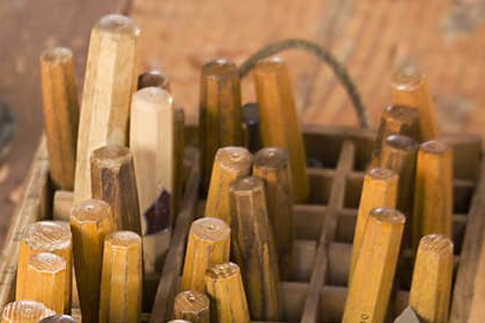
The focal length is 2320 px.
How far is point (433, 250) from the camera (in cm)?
126.4
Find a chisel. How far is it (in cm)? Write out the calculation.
Location: (105, 94)
Edges: (83, 200), (121, 17)
Size in the image = sqrt((121 - 83)^2 + (200 - 17)^2) = 187 px
Actual size ≈ 10.9 cm
Distance from the camera = focal length * actual size / size in the image = 2320 * 10.9 / 187 = 135.2 cm
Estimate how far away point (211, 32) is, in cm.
188.2
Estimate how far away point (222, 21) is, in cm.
189.5
